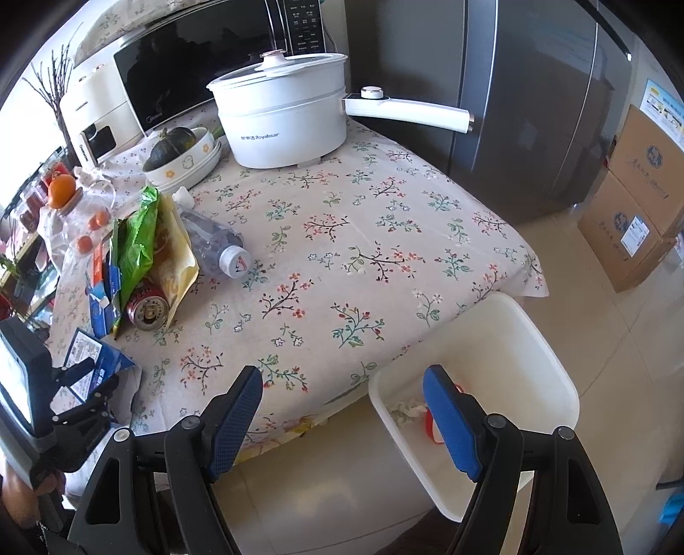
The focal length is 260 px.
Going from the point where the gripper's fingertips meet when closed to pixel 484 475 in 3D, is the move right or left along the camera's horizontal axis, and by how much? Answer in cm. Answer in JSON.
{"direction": "right", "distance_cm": 3.8}

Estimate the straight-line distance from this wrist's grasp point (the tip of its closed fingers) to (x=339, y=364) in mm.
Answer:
93

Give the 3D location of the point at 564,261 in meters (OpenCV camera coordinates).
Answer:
(0.719, -0.128, 0.625)

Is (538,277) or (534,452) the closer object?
(534,452)

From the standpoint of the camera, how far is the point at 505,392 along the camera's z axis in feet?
1.039

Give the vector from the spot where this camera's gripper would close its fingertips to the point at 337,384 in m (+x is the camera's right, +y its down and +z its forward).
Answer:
(-0.007, 0.035, 0.087)

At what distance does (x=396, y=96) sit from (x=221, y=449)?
0.748 metres

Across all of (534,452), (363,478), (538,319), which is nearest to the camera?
(534,452)

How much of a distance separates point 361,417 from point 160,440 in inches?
18.25

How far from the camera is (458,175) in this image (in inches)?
18.61

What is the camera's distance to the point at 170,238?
9.57 inches

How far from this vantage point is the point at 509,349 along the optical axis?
12.28 inches

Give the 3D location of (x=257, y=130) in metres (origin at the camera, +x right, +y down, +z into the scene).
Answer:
(-0.127, -0.250, 0.314)

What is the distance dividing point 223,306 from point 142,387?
13.9cm

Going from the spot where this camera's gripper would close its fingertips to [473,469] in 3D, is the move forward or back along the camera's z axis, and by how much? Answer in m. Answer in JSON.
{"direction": "back", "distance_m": 0.070}

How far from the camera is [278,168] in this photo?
0.396 m

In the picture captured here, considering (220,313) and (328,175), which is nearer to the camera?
(220,313)

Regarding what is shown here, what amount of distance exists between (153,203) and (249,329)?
18.0 centimetres

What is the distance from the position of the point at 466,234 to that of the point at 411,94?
44.5cm

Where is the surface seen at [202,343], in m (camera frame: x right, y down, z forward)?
(-0.147, 0.044, 0.242)

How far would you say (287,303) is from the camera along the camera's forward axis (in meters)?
0.256

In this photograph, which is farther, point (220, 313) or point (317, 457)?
point (317, 457)

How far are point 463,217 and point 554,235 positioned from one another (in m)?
0.701

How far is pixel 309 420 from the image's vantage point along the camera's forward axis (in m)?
0.310

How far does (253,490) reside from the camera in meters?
0.407

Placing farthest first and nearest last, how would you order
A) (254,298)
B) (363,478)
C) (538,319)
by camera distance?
(538,319) > (363,478) > (254,298)

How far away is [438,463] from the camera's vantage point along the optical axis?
30.6 centimetres
